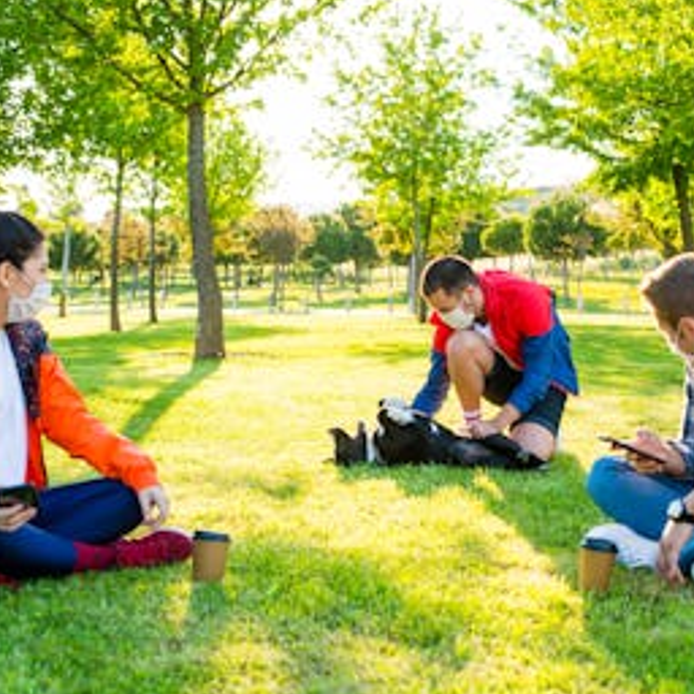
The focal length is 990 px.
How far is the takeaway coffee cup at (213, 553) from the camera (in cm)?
445.7
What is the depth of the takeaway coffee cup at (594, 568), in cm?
439.5
